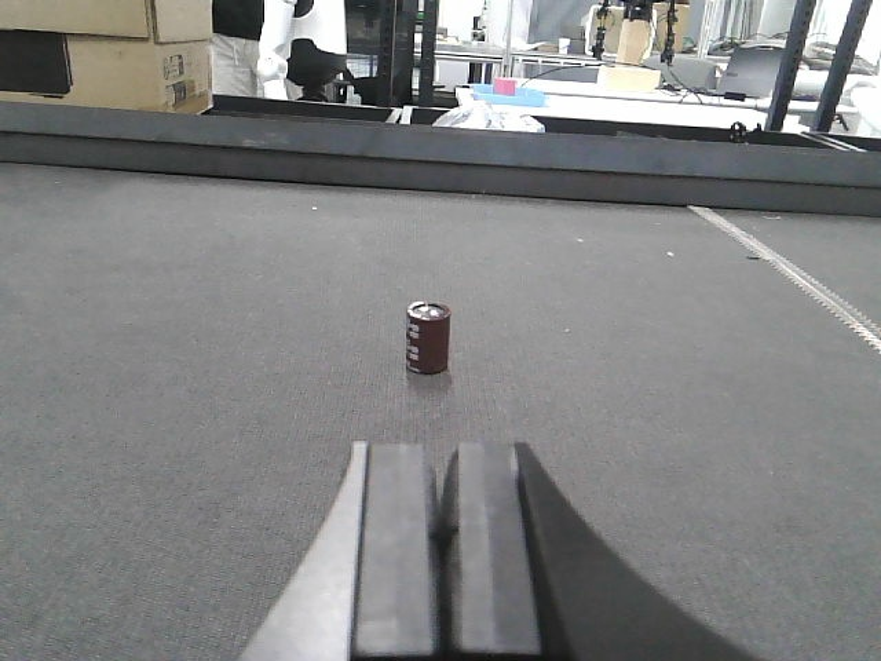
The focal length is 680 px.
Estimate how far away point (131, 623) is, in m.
0.27
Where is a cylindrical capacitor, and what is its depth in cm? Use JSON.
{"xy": [428, 339], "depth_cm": 44.7}
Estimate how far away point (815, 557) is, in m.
0.33
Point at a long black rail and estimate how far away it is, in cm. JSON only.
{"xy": [415, 137], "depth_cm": 88.7}
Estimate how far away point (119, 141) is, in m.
0.88
